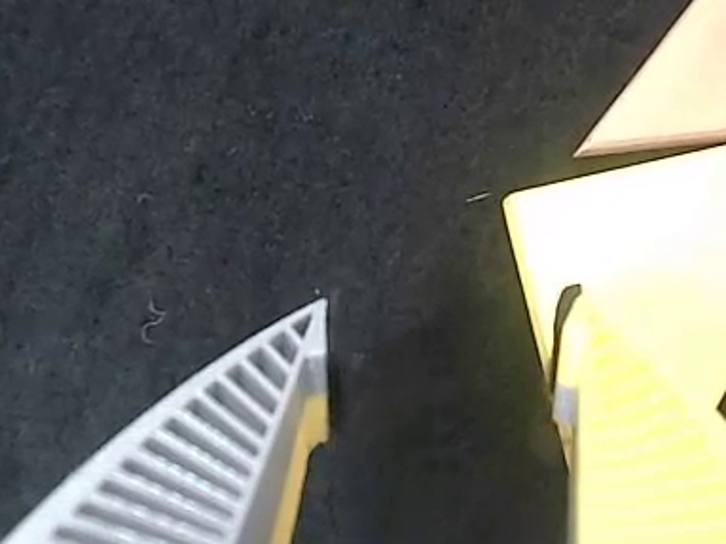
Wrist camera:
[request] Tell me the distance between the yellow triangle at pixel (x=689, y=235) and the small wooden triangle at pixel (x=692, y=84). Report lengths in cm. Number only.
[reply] 3.0
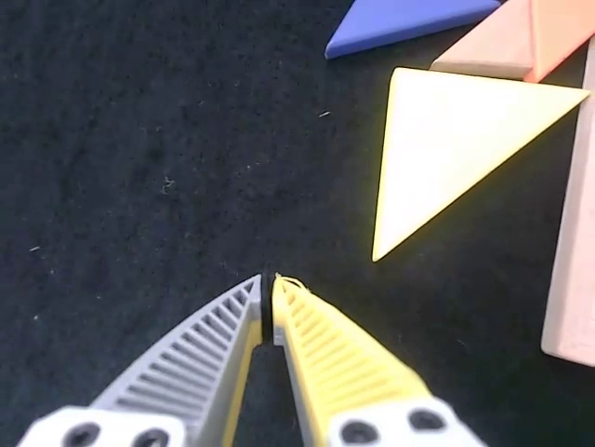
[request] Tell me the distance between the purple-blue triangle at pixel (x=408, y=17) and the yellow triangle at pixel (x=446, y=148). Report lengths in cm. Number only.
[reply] 5.0
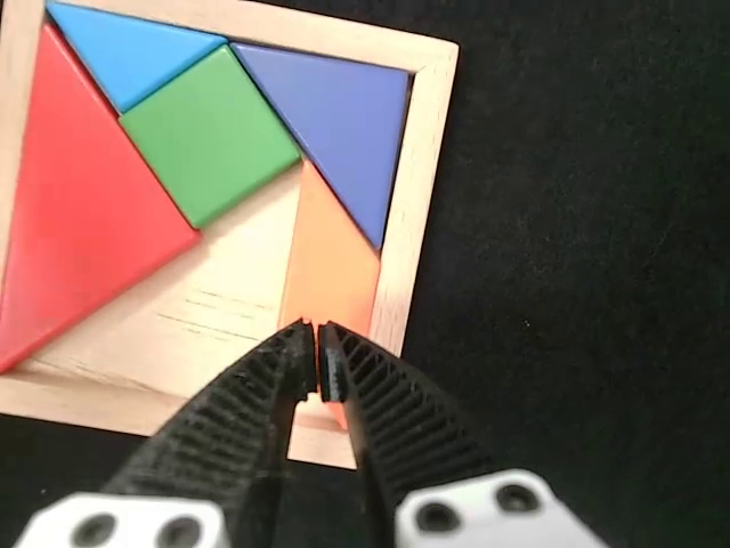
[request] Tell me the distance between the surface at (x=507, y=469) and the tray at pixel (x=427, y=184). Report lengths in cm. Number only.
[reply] 8.4
